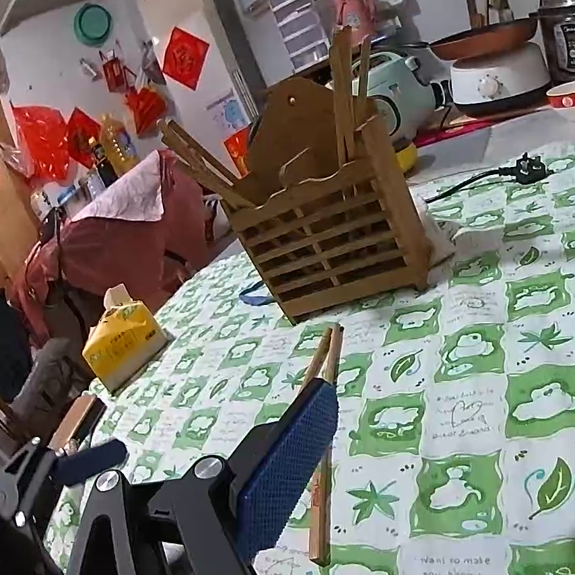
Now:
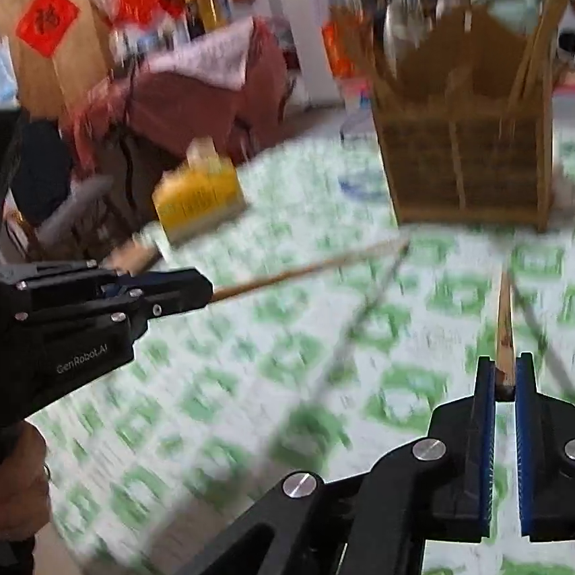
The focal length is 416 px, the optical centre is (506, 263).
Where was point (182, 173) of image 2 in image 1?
[104, 322]
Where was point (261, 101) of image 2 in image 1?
[185, 229]
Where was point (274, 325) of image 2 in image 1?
[192, 449]
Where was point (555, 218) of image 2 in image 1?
[434, 271]
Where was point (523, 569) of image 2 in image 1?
out of view
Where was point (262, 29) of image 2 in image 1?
[168, 158]
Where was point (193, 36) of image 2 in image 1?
[106, 179]
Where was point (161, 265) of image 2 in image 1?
[104, 417]
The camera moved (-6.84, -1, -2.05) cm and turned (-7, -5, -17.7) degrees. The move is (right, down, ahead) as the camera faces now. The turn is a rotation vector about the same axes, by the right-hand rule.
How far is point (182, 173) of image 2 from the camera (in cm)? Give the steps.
In image 1: (104, 322)
Lens distortion: too large to triangulate
Depth ≈ 39.0 cm
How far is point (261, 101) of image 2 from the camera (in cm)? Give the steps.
In image 1: (185, 229)
Lens distortion: too large to triangulate
Depth ≈ 171.2 cm
